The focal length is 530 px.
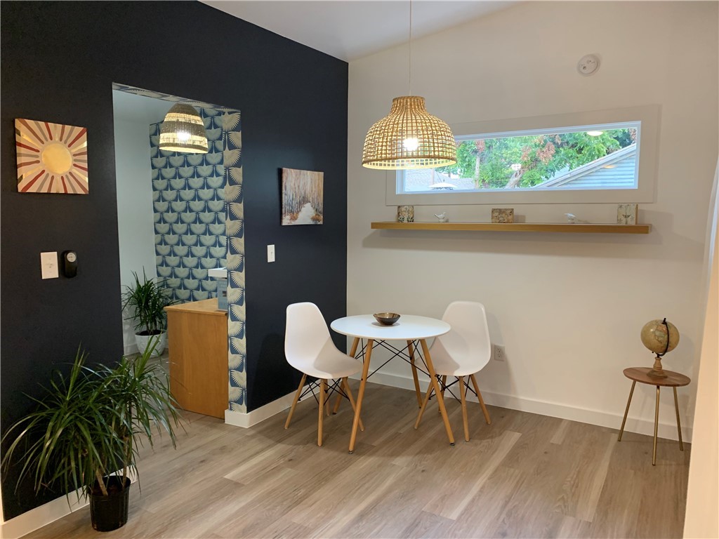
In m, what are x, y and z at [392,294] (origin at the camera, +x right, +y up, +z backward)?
(0.27, -0.20, -4.35)

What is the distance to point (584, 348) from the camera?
3.60 meters

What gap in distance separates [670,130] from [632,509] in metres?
2.18

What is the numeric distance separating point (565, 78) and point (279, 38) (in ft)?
6.35

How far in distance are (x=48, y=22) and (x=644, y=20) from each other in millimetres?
3248

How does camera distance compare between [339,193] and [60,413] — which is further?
[339,193]

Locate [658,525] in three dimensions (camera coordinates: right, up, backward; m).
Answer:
(1.38, -1.18, -2.44)

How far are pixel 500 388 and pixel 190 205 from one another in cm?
334

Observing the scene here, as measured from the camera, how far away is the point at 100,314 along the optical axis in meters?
2.59

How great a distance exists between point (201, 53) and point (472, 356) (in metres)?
2.56

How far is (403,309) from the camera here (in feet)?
14.1

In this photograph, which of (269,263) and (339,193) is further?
(339,193)

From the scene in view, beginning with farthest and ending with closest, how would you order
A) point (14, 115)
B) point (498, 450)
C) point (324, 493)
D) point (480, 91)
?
point (480, 91)
point (498, 450)
point (324, 493)
point (14, 115)

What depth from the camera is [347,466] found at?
9.84 ft

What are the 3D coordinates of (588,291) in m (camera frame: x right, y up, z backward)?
(1.53, -0.15, -3.54)

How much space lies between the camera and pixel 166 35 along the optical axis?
112 inches

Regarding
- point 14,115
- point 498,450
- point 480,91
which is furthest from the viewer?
point 480,91

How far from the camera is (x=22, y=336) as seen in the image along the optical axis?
2277mm

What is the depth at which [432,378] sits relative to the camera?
329 centimetres

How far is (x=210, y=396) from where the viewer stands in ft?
12.2

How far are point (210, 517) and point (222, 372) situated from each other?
126 centimetres

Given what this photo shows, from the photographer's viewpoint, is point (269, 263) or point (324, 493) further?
point (269, 263)

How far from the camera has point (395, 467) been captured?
9.84 feet
